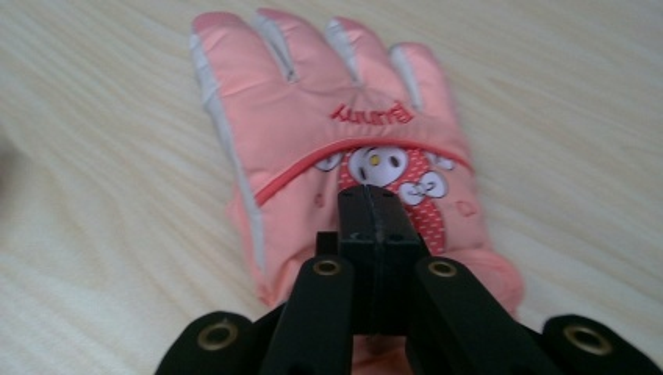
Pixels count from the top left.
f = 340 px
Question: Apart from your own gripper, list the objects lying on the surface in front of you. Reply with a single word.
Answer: Glove

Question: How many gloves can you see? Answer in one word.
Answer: One

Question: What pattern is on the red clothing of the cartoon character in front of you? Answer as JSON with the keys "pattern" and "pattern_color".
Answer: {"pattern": "dots", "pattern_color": "white"}

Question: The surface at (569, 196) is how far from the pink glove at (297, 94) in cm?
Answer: 13.3

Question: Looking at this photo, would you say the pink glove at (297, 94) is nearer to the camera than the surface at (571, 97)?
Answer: Yes

